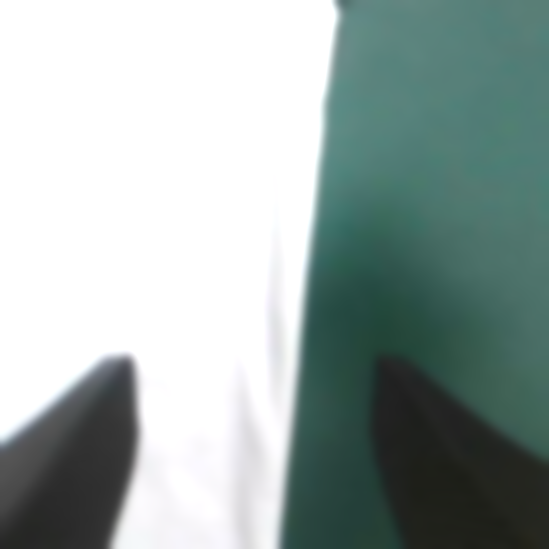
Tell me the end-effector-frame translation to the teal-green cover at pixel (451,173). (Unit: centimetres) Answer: Right 7.0 cm, up 2.8 cm, forward 8.9 cm.
